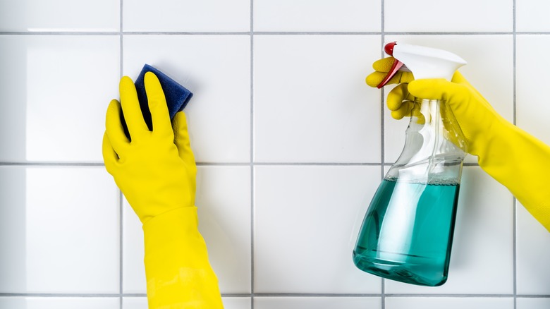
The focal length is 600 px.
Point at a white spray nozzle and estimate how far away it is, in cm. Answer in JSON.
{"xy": [422, 61], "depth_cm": 64.9}
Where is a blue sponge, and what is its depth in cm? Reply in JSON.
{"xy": [170, 94], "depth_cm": 71.6}
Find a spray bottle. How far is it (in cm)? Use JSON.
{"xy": [417, 184], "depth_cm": 66.0}
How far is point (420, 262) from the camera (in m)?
0.66
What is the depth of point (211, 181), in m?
0.74
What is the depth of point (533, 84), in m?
0.74
